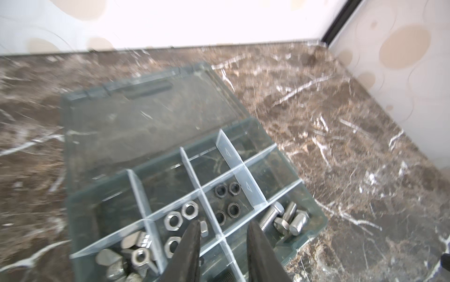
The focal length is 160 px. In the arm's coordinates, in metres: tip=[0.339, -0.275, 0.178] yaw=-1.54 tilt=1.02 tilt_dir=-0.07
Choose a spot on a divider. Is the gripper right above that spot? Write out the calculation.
Divider: pixel (229, 254)
Going straight down, the gripper lands at: (202, 239)
Gap right in the picture ~ 0.029 m
Gap up in the picture ~ -0.015 m
Picture right, in the arm's axes = (cos(yaw), sin(yaw)) = (cos(-1.54), sin(-1.54)) = (0.031, -1.000)
Picture up, in the arm's axes = (-sin(yaw), cos(yaw)) = (1.000, 0.031)
Move = gap right * picture right + gap up * picture up = 0.029 * (0.031, -1.000) + (-0.015) * (1.000, 0.031) = (-0.014, -0.029) m
Goal = tip + move = (0.339, -0.275) + (-0.014, -0.029) = (0.325, -0.304) m
Distance to move = sqrt((-0.014)**2 + (-0.029)**2) = 0.032 m
Lined up (within 0.02 m)? 0.032 >= 0.02, so no
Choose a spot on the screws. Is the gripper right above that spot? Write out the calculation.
Screws: pixel (270, 217)
Going straight down, the gripper lands at: (202, 239)
Gap right in the picture ~ 0.104 m
Gap up in the picture ~ 0.027 m
Picture right, in the arm's axes = (cos(yaw), sin(yaw)) = (cos(-1.54), sin(-1.54)) = (0.031, -1.000)
Picture up, in the arm's axes = (-sin(yaw), cos(yaw)) = (1.000, 0.031)
Move = gap right * picture right + gap up * picture up = 0.104 * (0.031, -1.000) + 0.027 * (1.000, 0.031) = (0.030, -0.103) m
Goal = tip + move = (0.339, -0.275) + (0.030, -0.103) = (0.369, -0.378) m
Distance to move = sqrt(0.030**2 + (-0.103)**2) = 0.107 m
Lined up (within 0.02 m)? 0.107 >= 0.02, so no
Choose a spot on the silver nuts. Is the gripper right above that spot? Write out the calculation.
Silver nuts: pixel (171, 221)
Going straight down, the gripper lands at: (202, 239)
Gap right in the picture ~ -0.047 m
Gap up in the picture ~ 0.021 m
Picture right, in the arm's axes = (cos(yaw), sin(yaw)) = (cos(-1.54), sin(-1.54)) = (0.031, -1.000)
Picture up, in the arm's axes = (-sin(yaw), cos(yaw)) = (1.000, 0.031)
Move = gap right * picture right + gap up * picture up = -0.047 * (0.031, -1.000) + 0.021 * (1.000, 0.031) = (0.020, 0.048) m
Goal = tip + move = (0.339, -0.275) + (0.020, 0.048) = (0.359, -0.227) m
Distance to move = sqrt(0.020**2 + 0.048**2) = 0.052 m
Lined up (within 0.02 m)? 0.052 >= 0.02, so no
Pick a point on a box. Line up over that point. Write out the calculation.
Box: pixel (317, 220)
Going straight down, the gripper lands at: (202, 239)
Gap right in the picture ~ 0.173 m
Gap up in the picture ~ 0.023 m
Picture right, in the arm's axes = (cos(yaw), sin(yaw)) = (cos(-1.54), sin(-1.54)) = (0.031, -1.000)
Picture up, in the arm's axes = (-sin(yaw), cos(yaw)) = (1.000, 0.031)
Move = gap right * picture right + gap up * picture up = 0.173 * (0.031, -1.000) + 0.023 * (1.000, 0.031) = (0.028, -0.172) m
Goal = tip + move = (0.339, -0.275) + (0.028, -0.172) = (0.367, -0.447) m
Distance to move = sqrt(0.028**2 + (-0.172)**2) = 0.174 m
Lined up to begin with (within 0.02 m)? 0.174 >= 0.02, so no
